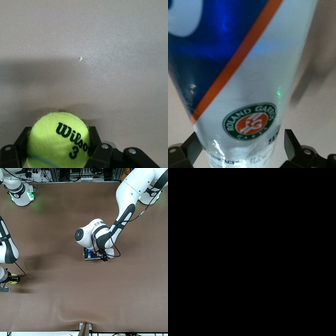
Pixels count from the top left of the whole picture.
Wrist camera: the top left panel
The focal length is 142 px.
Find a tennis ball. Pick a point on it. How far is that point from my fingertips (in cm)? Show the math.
Where the fingertips would meet: at (60, 133), depth ~ 16.4 cm
Tennis ball: at (58, 141), depth ~ 11.5 cm
Forward = object depth - fingertip depth = 11.5 - 16.4 = -4.9 cm
Right of the fingertips ~ 0.2 cm
Down from the fingertips ~ -1.1 cm
Distance = sqrt(forward**2 + right**2 + down**2) = sqrt((-4.9)**2 + 0.2**2 + (-1.1)**2) = 5.0 cm
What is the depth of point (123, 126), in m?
0.175
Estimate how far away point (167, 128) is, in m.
0.179
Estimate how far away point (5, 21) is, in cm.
15.6
